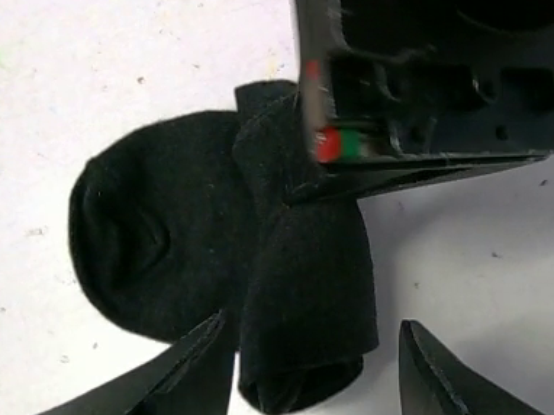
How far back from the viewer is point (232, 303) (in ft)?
0.675

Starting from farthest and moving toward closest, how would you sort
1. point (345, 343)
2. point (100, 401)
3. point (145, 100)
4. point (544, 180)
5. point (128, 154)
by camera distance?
point (145, 100) > point (128, 154) > point (544, 180) > point (345, 343) > point (100, 401)

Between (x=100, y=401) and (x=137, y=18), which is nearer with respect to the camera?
(x=100, y=401)

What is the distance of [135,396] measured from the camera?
90 mm

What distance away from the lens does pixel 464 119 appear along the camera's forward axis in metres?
0.110

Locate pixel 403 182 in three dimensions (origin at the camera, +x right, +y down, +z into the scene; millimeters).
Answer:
(32, -6, 143)

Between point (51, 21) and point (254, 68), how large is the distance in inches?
3.95

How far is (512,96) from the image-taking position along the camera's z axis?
11.4cm

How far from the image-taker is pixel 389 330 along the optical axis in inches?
7.87

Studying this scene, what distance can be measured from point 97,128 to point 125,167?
0.044 metres

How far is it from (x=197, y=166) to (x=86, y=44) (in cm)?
8.9

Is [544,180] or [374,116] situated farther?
[544,180]

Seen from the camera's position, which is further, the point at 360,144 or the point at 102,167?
the point at 102,167

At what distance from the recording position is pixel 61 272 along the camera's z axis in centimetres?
24.2

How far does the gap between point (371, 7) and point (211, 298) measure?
0.134 meters

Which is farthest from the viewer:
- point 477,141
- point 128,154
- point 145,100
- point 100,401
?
point 145,100

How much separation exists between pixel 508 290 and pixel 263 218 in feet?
0.295

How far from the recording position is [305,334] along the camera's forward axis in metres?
0.171

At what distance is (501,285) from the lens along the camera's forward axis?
0.192 m

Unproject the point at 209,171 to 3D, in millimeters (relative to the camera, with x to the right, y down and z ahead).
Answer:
(-24, -13, 218)

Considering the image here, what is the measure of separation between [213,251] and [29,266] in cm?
8.7

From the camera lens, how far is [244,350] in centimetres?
17.5

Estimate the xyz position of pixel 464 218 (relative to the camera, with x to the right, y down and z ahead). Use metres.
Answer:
(0.068, 0.004, 0.201)
